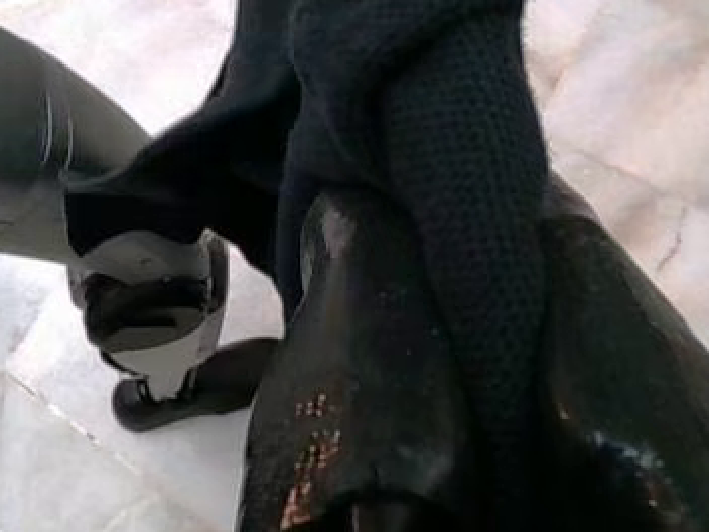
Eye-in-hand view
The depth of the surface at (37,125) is 31 centimetres.
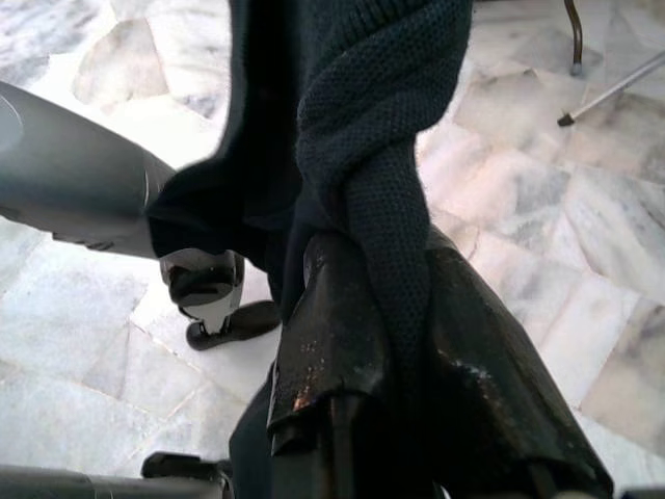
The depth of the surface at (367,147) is 6 centimetres.
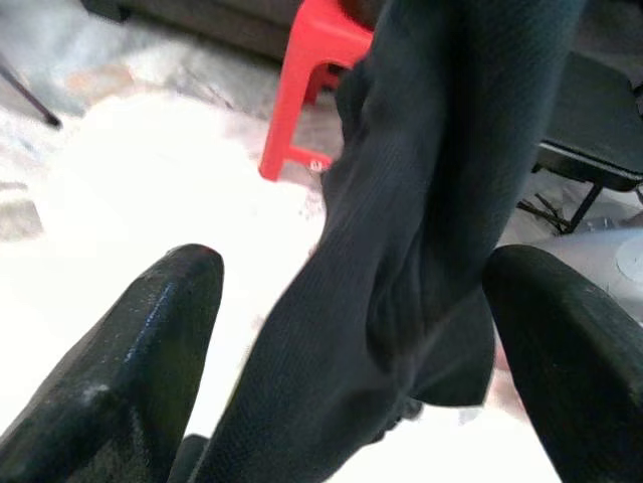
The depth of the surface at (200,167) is 103 centimetres.
